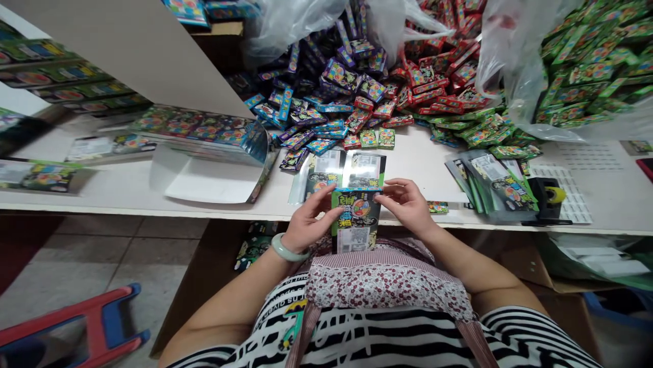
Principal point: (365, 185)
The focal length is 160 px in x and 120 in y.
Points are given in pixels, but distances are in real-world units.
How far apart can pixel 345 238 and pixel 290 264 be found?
0.329 feet

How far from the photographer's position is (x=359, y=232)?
1.000ft

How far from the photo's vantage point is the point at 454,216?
398 millimetres

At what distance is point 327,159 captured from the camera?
41.5 centimetres

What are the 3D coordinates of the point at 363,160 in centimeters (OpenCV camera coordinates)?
(-0.4, -8.6, 42.8)

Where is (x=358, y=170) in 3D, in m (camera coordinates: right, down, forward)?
(-0.014, -0.051, 0.417)

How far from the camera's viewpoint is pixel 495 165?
1.352 feet

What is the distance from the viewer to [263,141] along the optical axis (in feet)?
1.164

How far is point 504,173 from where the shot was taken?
40.7cm

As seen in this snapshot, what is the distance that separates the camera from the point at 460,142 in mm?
469

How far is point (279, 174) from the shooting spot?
403mm

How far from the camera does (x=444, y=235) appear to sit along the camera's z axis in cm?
26.7

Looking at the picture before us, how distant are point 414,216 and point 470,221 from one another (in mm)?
226

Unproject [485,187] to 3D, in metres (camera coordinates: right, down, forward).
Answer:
(0.294, 0.005, 0.397)

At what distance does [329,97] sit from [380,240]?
499mm

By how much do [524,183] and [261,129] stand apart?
0.633 metres

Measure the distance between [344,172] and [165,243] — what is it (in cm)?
129.8
